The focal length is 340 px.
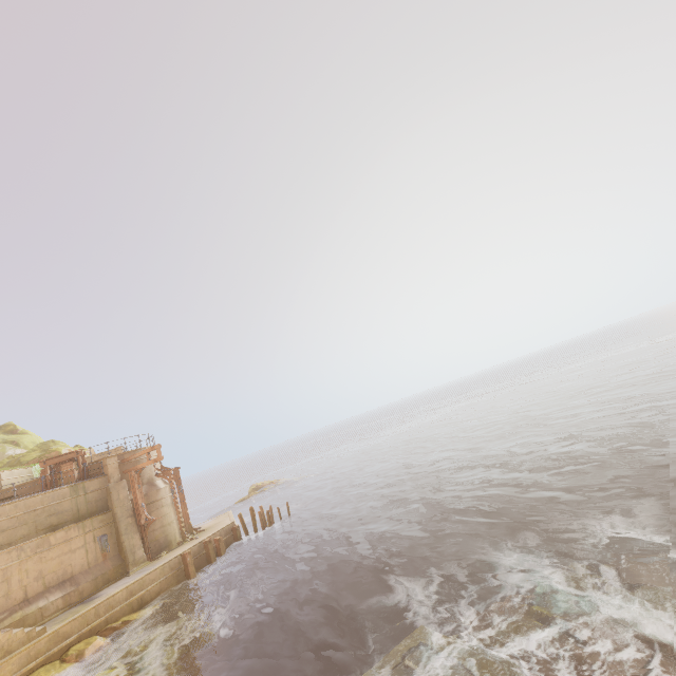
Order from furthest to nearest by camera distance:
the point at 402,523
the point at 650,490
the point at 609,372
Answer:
the point at 609,372 → the point at 402,523 → the point at 650,490

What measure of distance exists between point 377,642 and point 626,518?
9848 mm

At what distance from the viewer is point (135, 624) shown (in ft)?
54.0

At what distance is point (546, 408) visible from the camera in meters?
39.3

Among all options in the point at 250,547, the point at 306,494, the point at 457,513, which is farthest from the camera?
the point at 306,494

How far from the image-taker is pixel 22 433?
33438mm

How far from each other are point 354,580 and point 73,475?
17809mm

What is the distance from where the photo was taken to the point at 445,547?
1487cm

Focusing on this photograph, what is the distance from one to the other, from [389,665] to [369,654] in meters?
2.36

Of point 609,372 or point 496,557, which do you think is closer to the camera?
point 496,557

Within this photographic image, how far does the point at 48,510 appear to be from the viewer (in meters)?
18.3

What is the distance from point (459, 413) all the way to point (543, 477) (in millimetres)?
50077

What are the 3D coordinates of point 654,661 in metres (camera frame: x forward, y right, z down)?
(6.36, 5.95, 6.09)

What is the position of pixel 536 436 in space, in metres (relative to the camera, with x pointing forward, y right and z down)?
(28.17, 16.51, 8.23)

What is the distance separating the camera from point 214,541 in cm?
2267

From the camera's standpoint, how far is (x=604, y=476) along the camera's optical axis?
53.1ft

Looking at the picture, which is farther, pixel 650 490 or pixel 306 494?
pixel 306 494

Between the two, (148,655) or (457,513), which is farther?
(457,513)

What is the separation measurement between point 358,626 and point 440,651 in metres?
4.49

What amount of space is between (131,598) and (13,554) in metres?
5.97

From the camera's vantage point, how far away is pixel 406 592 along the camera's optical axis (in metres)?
12.6

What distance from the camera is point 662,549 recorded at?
1002 cm

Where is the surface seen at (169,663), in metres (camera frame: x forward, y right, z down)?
(12.19, -6.07, 11.75)
